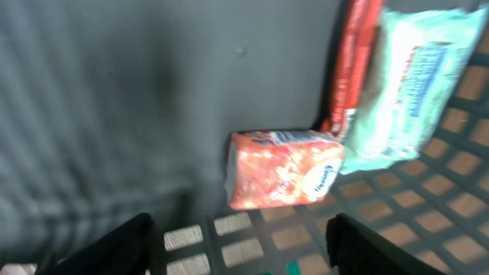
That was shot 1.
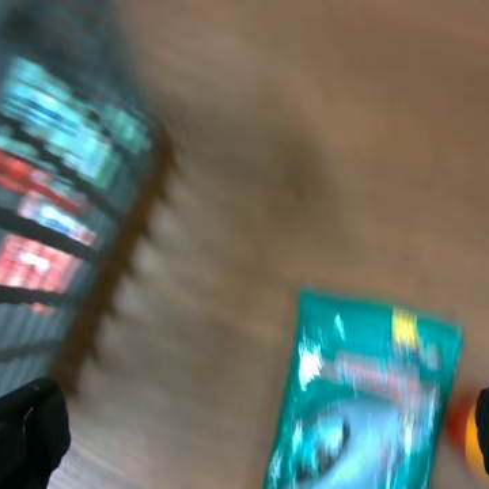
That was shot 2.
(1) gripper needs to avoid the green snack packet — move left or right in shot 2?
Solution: left
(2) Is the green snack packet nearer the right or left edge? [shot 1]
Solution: right
